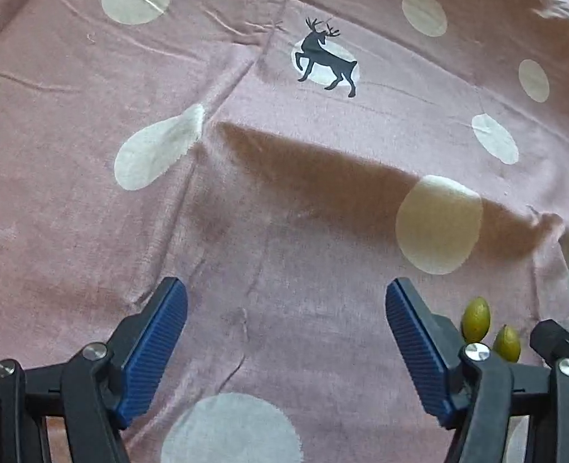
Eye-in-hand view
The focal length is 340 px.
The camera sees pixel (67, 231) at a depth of 15 centimetres.
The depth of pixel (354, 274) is 19 centimetres.
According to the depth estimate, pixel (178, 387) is 13 centimetres from the camera.
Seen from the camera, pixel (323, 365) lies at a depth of 16 centimetres.
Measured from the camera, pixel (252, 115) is 20 centimetres away.
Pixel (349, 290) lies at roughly 18 centimetres from the camera.
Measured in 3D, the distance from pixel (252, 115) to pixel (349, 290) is 12 centimetres.
